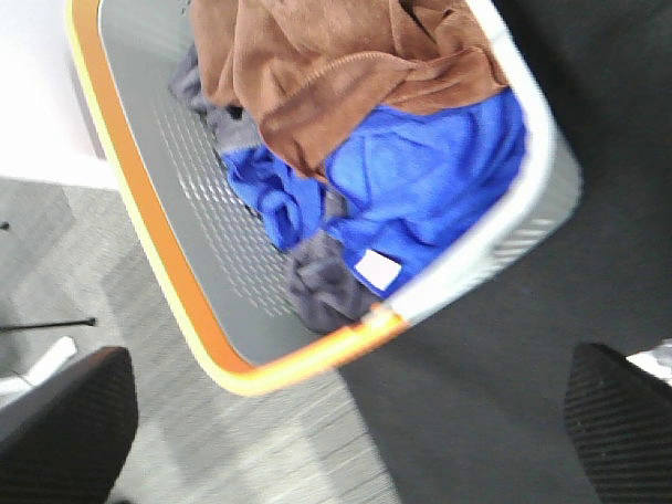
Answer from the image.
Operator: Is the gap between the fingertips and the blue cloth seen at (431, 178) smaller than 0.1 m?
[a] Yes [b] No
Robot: b
